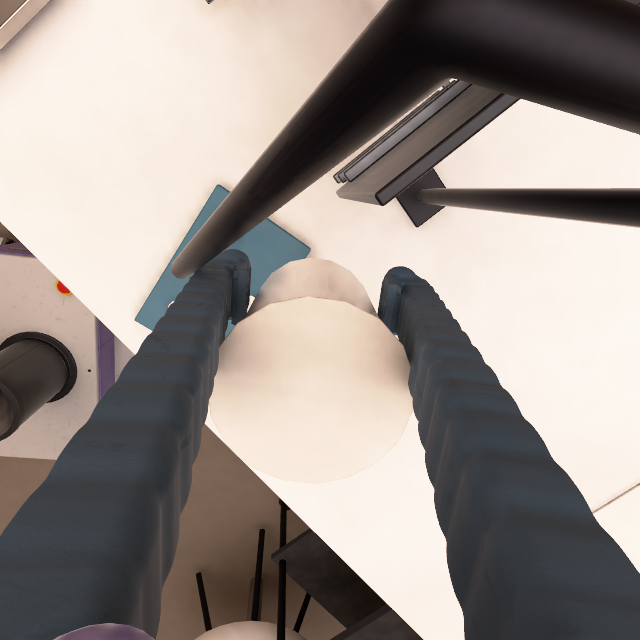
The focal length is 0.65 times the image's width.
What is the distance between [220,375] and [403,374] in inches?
3.36

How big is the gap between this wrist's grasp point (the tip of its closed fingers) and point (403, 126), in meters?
0.154

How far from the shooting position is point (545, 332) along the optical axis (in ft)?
1.734

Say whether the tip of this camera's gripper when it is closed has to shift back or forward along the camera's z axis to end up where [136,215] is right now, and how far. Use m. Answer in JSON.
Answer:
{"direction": "forward", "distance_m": 0.153}

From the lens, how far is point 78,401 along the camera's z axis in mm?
1121

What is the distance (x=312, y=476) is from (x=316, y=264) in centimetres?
13.7

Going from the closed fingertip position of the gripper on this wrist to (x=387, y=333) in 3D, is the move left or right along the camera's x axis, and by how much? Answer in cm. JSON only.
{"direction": "right", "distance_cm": 3.4}

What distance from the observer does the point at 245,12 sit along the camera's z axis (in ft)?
1.335

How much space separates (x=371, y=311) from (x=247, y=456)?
9.9 centimetres

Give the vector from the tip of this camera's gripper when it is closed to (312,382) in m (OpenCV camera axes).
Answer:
(0.000, 0.049, -0.104)

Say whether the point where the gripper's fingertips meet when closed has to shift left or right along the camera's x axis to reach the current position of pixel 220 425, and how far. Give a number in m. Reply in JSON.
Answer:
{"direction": "left", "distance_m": 0.045}

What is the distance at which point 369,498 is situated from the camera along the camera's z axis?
23.05 inches

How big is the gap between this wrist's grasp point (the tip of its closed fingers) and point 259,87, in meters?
0.255

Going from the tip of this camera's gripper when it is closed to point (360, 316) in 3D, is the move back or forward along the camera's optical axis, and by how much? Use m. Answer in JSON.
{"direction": "back", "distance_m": 0.114}

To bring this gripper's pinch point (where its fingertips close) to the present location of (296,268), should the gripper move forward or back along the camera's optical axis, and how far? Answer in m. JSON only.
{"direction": "back", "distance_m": 0.023}

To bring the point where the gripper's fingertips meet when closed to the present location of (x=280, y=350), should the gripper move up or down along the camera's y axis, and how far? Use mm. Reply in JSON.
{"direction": "down", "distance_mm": 33}

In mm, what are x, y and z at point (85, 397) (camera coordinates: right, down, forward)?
(-620, 205, 1119)

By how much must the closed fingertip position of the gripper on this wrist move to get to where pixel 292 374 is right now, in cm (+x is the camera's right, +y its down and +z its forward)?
(-1.0, 4.5, -10.6)

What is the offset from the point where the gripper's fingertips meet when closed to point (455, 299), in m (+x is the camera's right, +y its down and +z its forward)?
(0.166, -0.005, 0.205)

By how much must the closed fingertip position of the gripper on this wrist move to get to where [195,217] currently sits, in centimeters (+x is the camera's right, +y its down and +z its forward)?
(-13.2, -9.2, 15.7)
